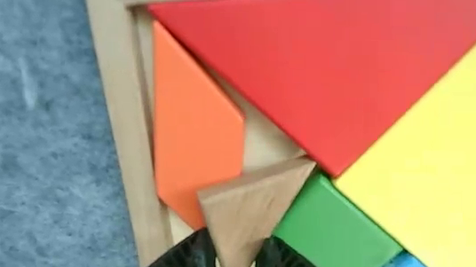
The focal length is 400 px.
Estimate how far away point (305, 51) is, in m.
0.105
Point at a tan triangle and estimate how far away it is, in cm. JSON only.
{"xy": [249, 208], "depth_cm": 11.6}
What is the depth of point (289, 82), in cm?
10.8
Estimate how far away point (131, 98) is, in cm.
11.3
